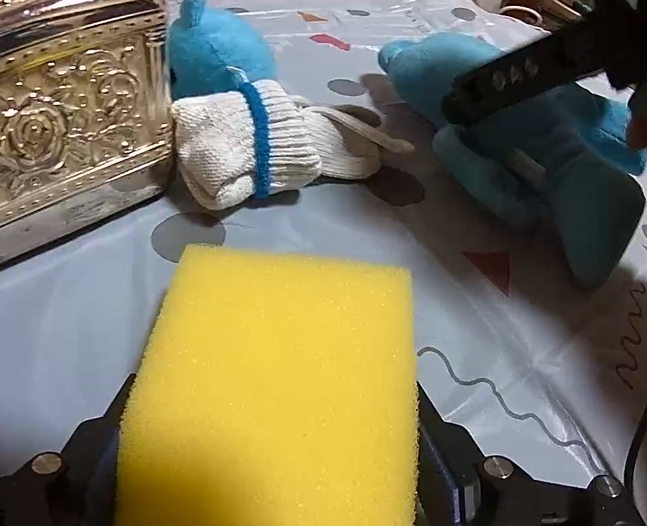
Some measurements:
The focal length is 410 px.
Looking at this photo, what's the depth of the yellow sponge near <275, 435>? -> 8.4 cm
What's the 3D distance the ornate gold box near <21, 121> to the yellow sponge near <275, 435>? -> 12.8 cm
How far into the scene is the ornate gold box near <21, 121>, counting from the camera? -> 10.6 cm
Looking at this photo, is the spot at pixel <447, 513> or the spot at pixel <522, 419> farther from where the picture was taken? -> the spot at pixel <522, 419>
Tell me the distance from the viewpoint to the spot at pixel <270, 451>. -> 8.1 cm
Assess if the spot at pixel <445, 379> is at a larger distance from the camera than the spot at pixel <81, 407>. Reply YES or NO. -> YES
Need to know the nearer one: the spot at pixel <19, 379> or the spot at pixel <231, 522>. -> the spot at pixel <231, 522>
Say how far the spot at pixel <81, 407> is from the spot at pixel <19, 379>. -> 2.8 cm
